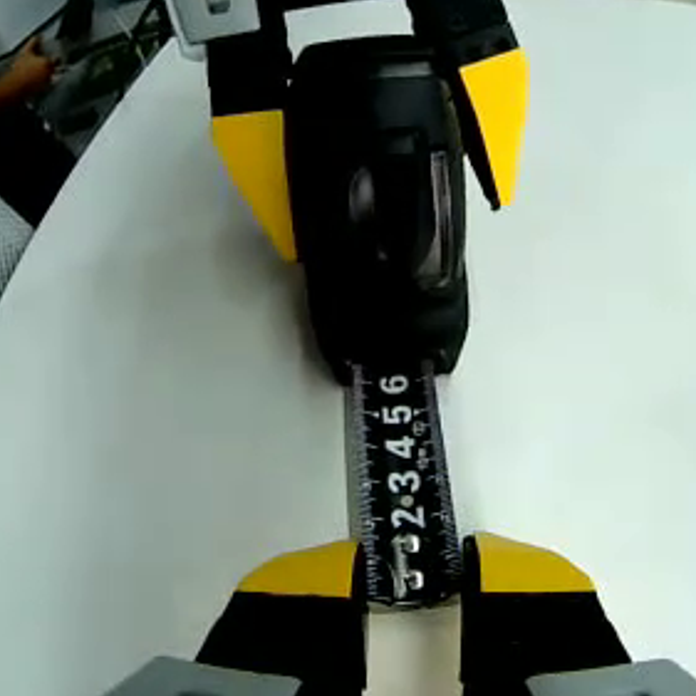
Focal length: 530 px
How wide is the tape measure, for grasping purposes in centimeters?
Answer:
Around 2.3 cm
